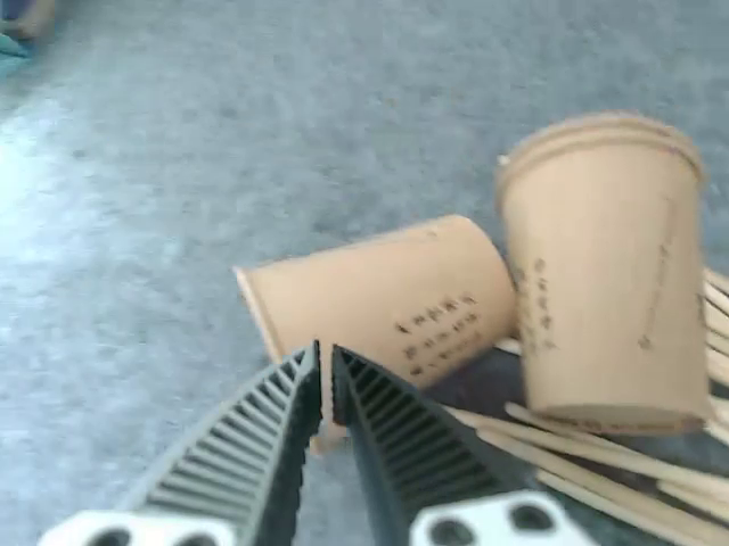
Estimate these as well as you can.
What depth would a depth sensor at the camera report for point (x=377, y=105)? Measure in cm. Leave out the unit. 30.2
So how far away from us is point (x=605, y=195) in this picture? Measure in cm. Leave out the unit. 16.7
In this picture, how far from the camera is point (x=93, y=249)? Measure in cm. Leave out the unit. 27.3
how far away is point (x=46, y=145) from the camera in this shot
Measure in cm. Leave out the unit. 32.0
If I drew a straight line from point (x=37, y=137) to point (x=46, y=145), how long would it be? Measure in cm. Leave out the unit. 1.2
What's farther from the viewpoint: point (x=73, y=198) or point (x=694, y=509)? point (x=73, y=198)
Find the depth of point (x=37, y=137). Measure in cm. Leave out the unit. 32.5
